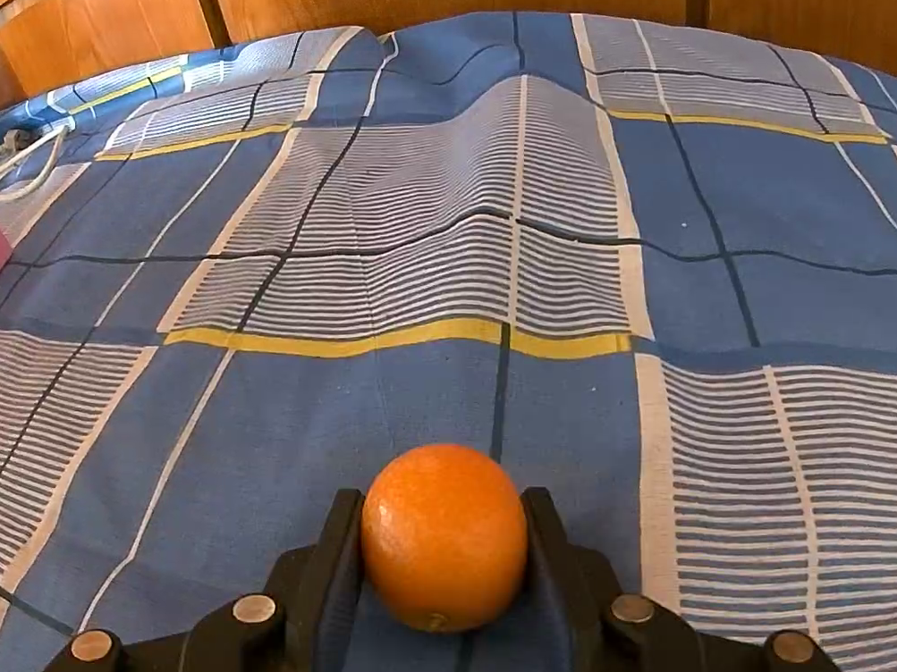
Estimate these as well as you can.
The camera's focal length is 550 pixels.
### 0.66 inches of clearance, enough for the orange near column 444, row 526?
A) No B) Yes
A) No

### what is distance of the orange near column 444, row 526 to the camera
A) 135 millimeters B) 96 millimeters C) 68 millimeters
B) 96 millimeters

